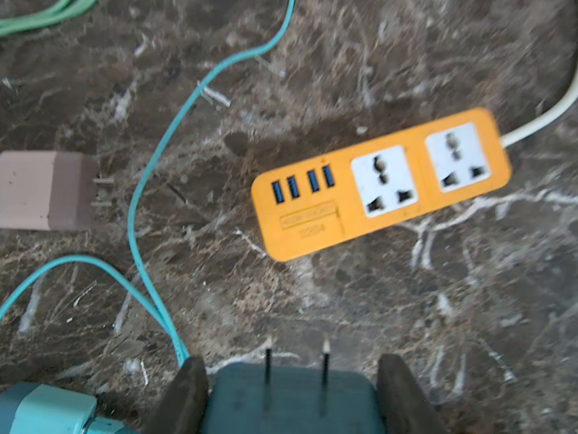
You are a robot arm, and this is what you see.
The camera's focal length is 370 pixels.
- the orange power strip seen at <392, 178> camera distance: 0.225 m
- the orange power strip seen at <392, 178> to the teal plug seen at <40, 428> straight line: 0.225 m
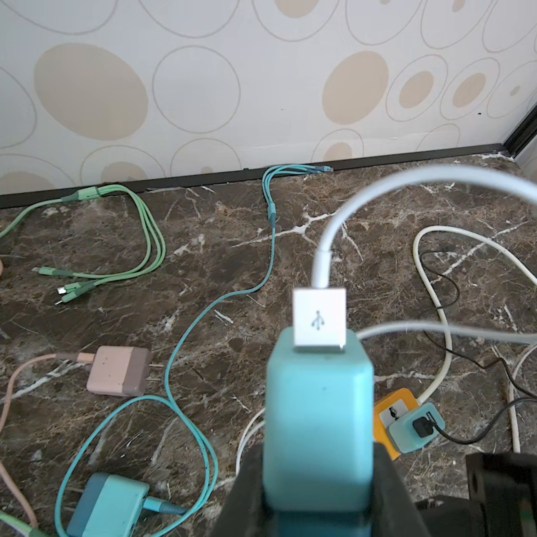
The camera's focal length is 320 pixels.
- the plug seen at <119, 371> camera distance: 0.302 m
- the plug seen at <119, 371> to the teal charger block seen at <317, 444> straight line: 0.300 m
